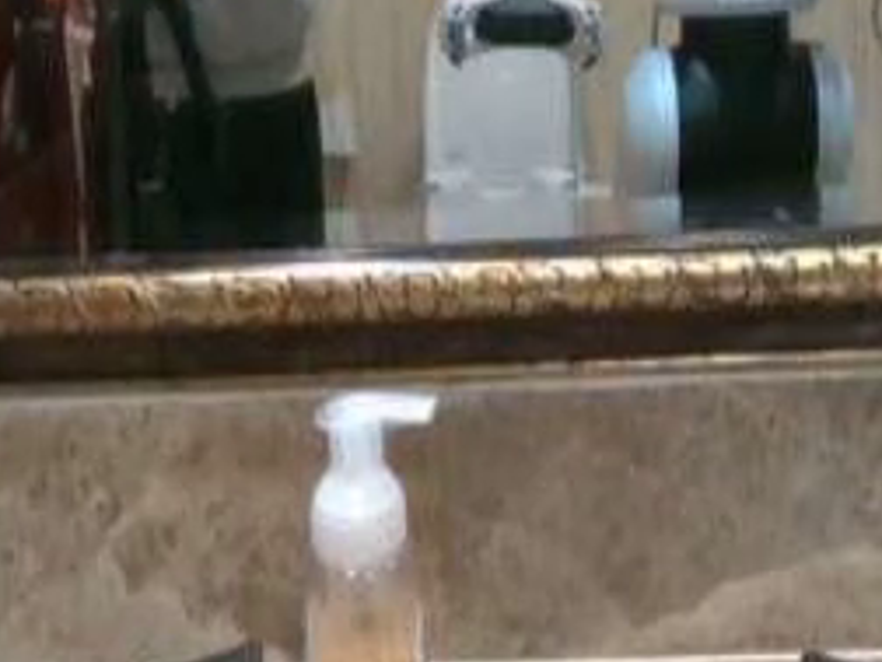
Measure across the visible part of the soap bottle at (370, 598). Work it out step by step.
Real span ≈ 4.0 cm
Opposite edges: (310, 597), (422, 599)
Span in pixels = √((422 − 310)² + (599 − 597)²) = 112 px
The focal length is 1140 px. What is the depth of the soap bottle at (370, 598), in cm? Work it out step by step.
Distance = focal length × real span / span in pixels = 1140 × 4.0 / 112 = 40.7 cm
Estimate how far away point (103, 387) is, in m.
0.48
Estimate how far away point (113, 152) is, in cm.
131.8
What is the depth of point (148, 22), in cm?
127.9
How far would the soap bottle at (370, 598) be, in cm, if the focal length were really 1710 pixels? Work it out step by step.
Distance = focal length × real span / span in pixels = 1710 × 4.0 / 112 = 61.1 cm
